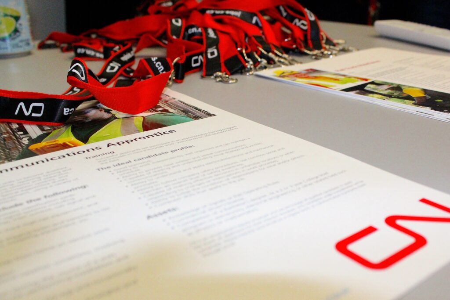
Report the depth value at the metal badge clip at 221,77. Close to 59.4 centimeters.
